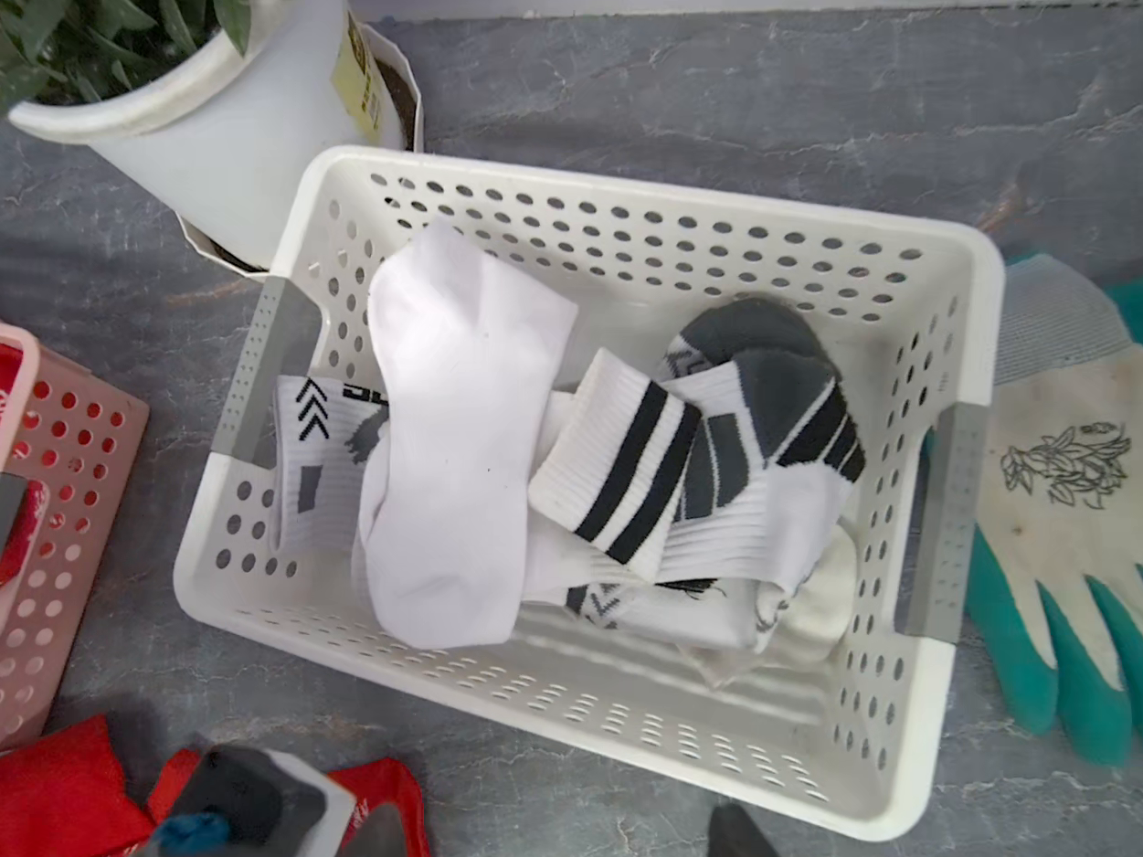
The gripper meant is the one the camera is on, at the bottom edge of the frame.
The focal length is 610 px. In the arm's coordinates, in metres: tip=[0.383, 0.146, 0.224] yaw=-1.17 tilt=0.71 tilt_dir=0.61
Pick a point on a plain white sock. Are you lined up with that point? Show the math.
Plain white sock: at (470, 330)
Going straight down, the gripper lands at: (614, 736)
Gap right in the image: about -0.062 m
Gap up in the image: about 0.154 m
Image right, in the arm's axes = (cos(yaw), sin(yaw)) = (cos(-1.17), sin(-1.17)) = (0.390, -0.921)
Image up, in the arm's axes = (-sin(yaw), cos(yaw)) = (0.921, 0.390)
Move = gap right * image right + gap up * image up = -0.062 * (0.390, -0.921) + 0.154 * (0.921, 0.390) = (0.118, 0.117) m
Goal = tip + move = (0.383, 0.146) + (0.118, 0.117) = (0.501, 0.263) m
Length of the move = sqrt(0.118^2 + 0.117^2) = 0.166 m
Lined up (within 0.02 m)? 0.166 >= 0.02, so no
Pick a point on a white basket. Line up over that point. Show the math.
White basket: at (817, 748)
Going straight down, the gripper lands at: (614, 736)
Gap right in the image: about 0.083 m
Gap up in the image: about -0.010 m
Image right, in the arm's axes = (cos(yaw), sin(yaw)) = (cos(-1.17), sin(-1.17)) = (0.390, -0.921)
Image up, in the arm's axes = (-sin(yaw), cos(yaw)) = (0.921, 0.390)
Move = gap right * image right + gap up * image up = 0.083 * (0.390, -0.921) + (-0.010) * (0.921, 0.390) = (0.023, -0.080) m
Goal = tip + move = (0.383, 0.146) + (0.023, -0.080) = (0.406, 0.066) m
Length of the move = sqrt(0.023^2 + (-0.080)^2) = 0.083 m
Already lined up (within 0.02 m)? 0.083 >= 0.02, so no
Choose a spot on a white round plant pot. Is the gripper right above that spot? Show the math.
White round plant pot: at (220, 132)
Going straight down, the gripper lands at: (614, 736)
Gap right in the image: about -0.159 m
Gap up in the image: about 0.223 m
Image right, in the arm's axes = (cos(yaw), sin(yaw)) = (cos(-1.17), sin(-1.17)) = (0.390, -0.921)
Image up, in the arm's axes = (-sin(yaw), cos(yaw)) = (0.921, 0.390)
Move = gap right * image right + gap up * image up = -0.159 * (0.390, -0.921) + 0.223 * (0.921, 0.390) = (0.143, 0.233) m
Goal = tip + move = (0.383, 0.146) + (0.143, 0.233) = (0.526, 0.379) m
Length of the move = sqrt(0.143^2 + 0.233^2) = 0.273 m
Lined up (within 0.02 m)? 0.273 >= 0.02, so no
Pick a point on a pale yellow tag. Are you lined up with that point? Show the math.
Pale yellow tag: at (354, 70)
Going straight down, the gripper lands at: (614, 736)
Gap right in the image: about -0.123 m
Gap up in the image: about 0.284 m
Image right, in the arm's axes = (cos(yaw), sin(yaw)) = (cos(-1.17), sin(-1.17)) = (0.390, -0.921)
Image up, in the arm's axes = (-sin(yaw), cos(yaw)) = (0.921, 0.390)
Move = gap right * image right + gap up * image up = -0.123 * (0.390, -0.921) + 0.284 * (0.921, 0.390) = (0.214, 0.224) m
Goal = tip + move = (0.383, 0.146) + (0.214, 0.224) = (0.597, 0.370) m
Length of the move = sqrt(0.214^2 + 0.224^2) = 0.310 m
Lined up (within 0.02 m)? 0.310 >= 0.02, so no
